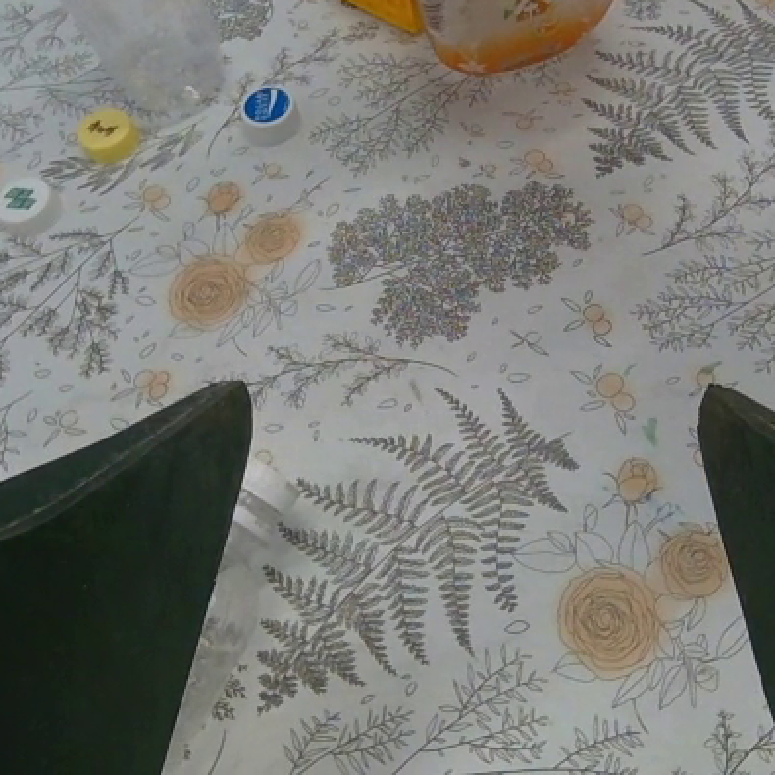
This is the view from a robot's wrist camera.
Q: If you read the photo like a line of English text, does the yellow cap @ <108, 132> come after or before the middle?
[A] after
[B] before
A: B
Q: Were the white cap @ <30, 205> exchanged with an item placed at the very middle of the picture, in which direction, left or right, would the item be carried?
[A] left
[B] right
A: A
